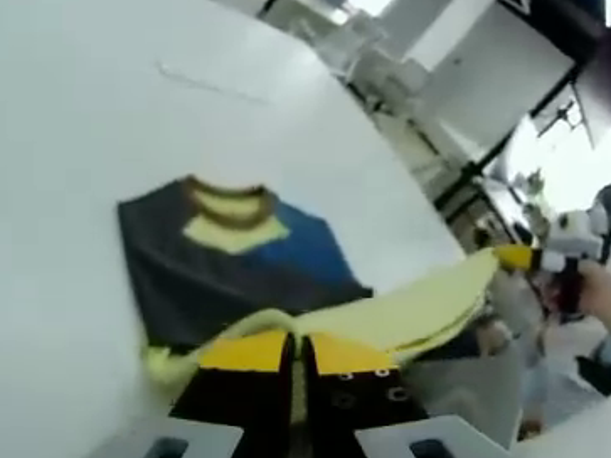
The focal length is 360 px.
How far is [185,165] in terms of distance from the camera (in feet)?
1.496

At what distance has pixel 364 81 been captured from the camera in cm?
359.1

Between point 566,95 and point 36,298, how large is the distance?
5.268m

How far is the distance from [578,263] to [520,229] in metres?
0.575

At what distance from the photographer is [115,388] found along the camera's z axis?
23.9 centimetres

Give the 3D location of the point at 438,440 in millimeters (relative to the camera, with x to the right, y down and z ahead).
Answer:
(26, 42, 58)

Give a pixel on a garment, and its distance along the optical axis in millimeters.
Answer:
(223,263), 386 millimeters

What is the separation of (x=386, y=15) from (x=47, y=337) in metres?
5.026

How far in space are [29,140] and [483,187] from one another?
3.454ft

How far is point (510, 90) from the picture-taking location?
406.5cm

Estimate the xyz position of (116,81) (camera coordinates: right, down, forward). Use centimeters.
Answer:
(-29.3, -22.0, 46.3)

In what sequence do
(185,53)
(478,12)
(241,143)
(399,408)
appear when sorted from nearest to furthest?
1. (399,408)
2. (241,143)
3. (185,53)
4. (478,12)

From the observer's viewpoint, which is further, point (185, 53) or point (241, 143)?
point (185, 53)

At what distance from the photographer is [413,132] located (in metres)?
4.984

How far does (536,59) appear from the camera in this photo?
3.755 metres

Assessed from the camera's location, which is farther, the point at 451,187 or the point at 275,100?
the point at 451,187

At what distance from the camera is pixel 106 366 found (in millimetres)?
246

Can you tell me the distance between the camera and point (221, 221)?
1.398ft
